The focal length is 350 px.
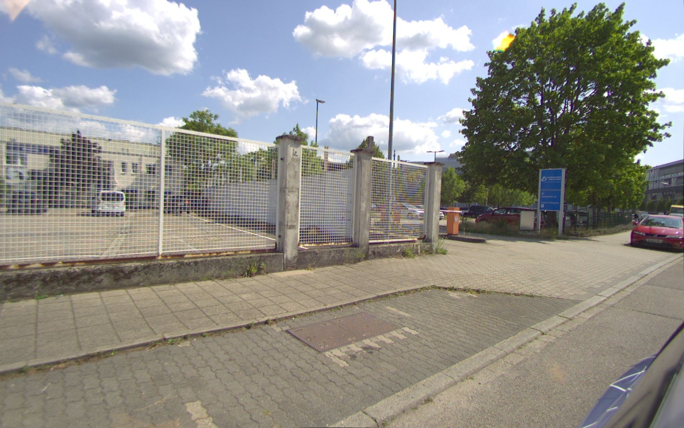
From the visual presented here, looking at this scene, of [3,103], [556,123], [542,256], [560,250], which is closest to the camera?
[3,103]

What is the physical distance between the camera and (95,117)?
4.72m

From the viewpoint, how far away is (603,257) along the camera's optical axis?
10.7 metres

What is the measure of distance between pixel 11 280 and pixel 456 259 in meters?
8.12

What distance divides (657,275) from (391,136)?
23.9 feet

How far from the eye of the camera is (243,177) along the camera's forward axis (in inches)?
238

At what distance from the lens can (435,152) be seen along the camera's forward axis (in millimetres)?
43310

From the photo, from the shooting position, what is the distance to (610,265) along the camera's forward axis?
940 cm

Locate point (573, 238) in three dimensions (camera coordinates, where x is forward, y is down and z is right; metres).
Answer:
(16.11, 1.27, 10.73)

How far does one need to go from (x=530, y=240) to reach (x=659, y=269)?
4.95m

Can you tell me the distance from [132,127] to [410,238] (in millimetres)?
6597

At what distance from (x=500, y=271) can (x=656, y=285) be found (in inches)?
120

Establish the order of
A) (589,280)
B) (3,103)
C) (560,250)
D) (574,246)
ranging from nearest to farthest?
1. (3,103)
2. (589,280)
3. (560,250)
4. (574,246)

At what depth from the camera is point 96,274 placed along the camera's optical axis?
15.2 ft

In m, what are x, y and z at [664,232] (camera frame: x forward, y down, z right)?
(14.52, 0.87, 13.43)

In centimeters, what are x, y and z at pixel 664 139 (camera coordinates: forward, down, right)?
(1735, -332, 1605)

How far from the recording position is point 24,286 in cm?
419

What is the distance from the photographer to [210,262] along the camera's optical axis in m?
5.63

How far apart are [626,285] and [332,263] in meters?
6.01

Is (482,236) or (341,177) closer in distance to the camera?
(341,177)

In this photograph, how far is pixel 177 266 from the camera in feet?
17.4

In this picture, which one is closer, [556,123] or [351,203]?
[351,203]

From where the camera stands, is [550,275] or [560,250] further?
[560,250]
